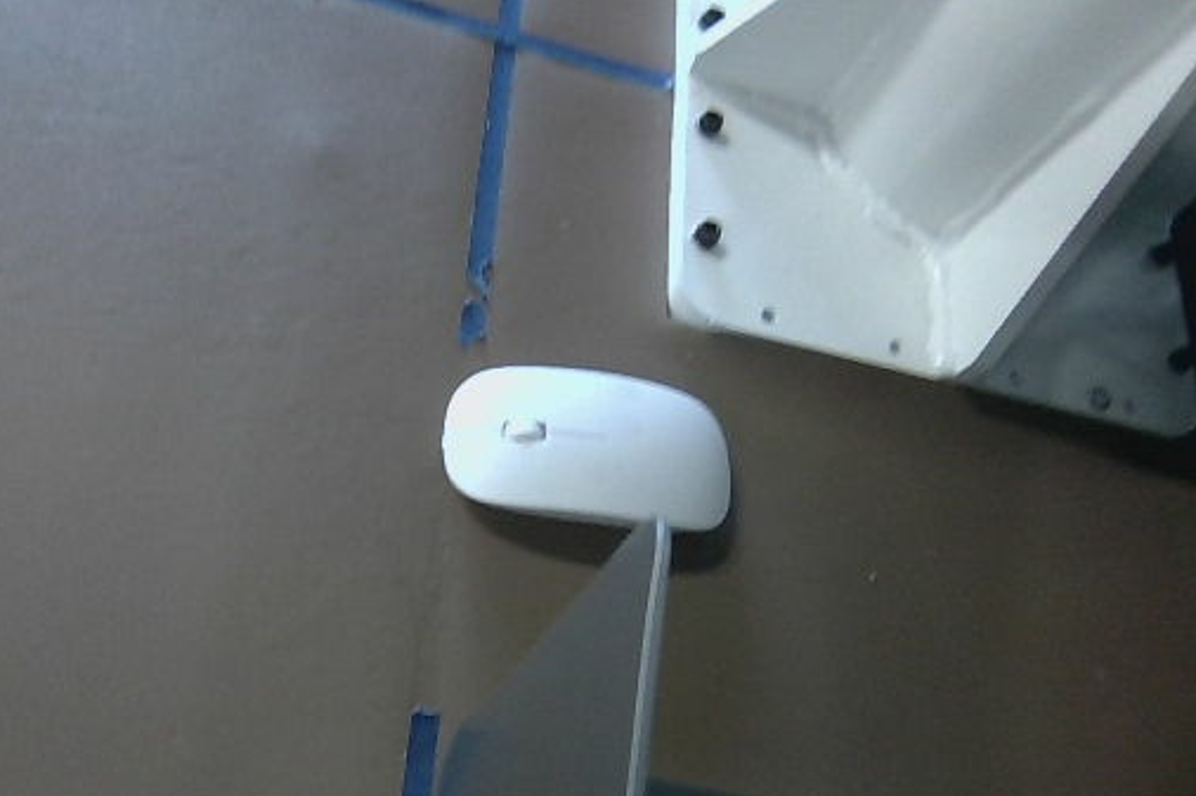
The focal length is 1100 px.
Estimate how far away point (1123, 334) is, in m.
0.490
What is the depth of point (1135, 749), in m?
0.440
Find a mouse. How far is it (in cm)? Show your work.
Position in the image: (582, 445)
Edges: (445, 427), (729, 463)
Apparent span = √((729 − 445)² + (463 − 427)²) = 286 px
Actual span ≈ 10.9 cm
Distance from the camera = focal length × actual span / apparent span = 1100 × 10.9 / 286 = 41.9 cm
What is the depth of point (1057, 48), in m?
0.406
